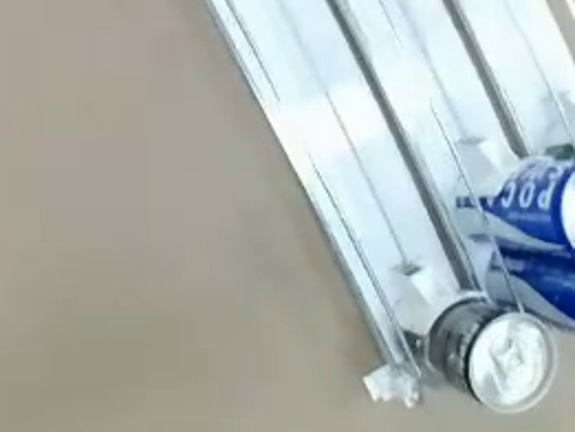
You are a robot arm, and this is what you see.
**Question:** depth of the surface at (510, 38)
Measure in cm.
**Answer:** Approx. 52.3 centimeters.

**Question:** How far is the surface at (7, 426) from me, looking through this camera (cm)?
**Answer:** Approx. 46.2 centimeters.

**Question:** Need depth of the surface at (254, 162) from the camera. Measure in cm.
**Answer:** Approx. 49.1 centimeters.

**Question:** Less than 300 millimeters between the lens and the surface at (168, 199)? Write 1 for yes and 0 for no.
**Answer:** 0

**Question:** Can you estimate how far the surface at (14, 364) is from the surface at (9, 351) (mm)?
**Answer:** Approx. 9 millimeters.

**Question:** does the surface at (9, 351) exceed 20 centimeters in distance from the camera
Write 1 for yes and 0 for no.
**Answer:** 1

